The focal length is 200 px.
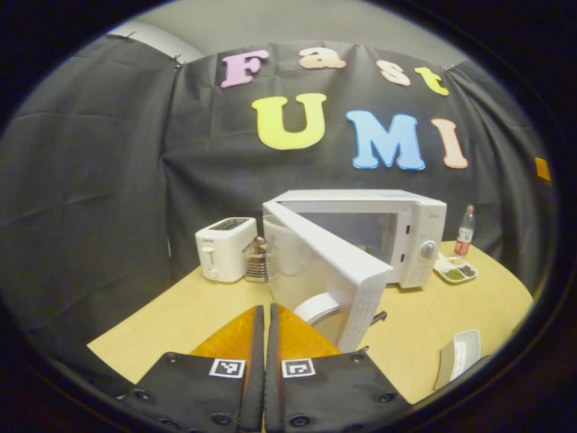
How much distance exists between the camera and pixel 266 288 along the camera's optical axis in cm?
52.7

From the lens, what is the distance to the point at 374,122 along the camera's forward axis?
0.750 m

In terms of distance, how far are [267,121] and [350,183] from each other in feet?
1.635

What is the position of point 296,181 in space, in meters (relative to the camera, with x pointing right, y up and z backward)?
(0.035, 0.176, -0.837)

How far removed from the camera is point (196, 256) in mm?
942

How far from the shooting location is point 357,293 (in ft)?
0.373

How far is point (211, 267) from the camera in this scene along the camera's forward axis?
53.4 cm

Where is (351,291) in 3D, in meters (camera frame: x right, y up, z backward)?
(0.045, -0.057, -0.118)

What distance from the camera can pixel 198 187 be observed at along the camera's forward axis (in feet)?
2.793

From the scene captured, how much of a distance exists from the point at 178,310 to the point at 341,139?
950 millimetres

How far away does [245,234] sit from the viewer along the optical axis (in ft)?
1.991

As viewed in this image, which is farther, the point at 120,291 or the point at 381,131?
the point at 381,131

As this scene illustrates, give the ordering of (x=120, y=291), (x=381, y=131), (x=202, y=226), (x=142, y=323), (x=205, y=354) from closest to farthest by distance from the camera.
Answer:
1. (x=205, y=354)
2. (x=142, y=323)
3. (x=120, y=291)
4. (x=381, y=131)
5. (x=202, y=226)

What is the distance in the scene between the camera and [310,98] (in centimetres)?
76.4

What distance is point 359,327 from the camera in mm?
128

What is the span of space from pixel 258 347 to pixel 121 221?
0.867 meters

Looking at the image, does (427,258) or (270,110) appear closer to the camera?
(427,258)

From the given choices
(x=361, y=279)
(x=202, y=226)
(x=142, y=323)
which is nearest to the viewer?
(x=361, y=279)

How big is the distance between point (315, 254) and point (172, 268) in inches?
39.78

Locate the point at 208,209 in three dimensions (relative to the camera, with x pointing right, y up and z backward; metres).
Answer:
(-0.394, 0.040, -0.888)

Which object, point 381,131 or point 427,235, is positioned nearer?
point 427,235

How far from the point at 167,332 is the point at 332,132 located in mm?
1005

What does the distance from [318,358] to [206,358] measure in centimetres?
5.2
